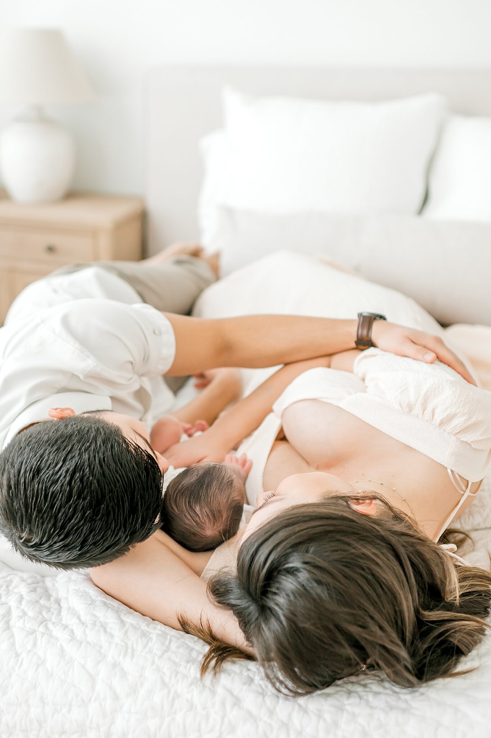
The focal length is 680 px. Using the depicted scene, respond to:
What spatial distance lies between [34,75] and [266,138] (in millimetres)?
863

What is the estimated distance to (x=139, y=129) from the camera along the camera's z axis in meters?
2.68

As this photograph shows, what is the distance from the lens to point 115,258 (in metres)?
2.46

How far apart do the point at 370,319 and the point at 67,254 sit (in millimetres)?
1451

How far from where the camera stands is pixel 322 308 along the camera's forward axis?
59.5 inches

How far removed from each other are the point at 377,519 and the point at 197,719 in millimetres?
298

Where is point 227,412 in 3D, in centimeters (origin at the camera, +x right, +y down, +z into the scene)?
(-4, 9, 137)

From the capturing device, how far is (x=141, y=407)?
1282 mm

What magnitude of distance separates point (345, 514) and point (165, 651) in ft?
0.88

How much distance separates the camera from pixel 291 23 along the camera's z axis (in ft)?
7.86

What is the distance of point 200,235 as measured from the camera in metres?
2.60

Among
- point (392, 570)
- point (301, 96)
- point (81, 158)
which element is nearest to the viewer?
point (392, 570)

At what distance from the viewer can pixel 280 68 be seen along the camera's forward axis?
2.38 m

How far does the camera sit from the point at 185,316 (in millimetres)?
1416

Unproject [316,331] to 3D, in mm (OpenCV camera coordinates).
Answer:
(140, -75, 1349)

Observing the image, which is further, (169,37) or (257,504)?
(169,37)

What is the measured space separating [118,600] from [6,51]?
6.85 ft

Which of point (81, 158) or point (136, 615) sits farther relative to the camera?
point (81, 158)

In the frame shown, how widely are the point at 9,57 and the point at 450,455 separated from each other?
6.88 feet

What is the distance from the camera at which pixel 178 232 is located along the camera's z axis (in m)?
2.63

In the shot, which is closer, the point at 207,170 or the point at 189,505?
the point at 189,505

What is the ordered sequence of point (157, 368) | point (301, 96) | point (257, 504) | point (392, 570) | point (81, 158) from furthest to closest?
point (81, 158) > point (301, 96) > point (157, 368) > point (257, 504) > point (392, 570)

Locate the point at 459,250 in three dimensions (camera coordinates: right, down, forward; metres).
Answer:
(0.54, -0.30, 1.73)
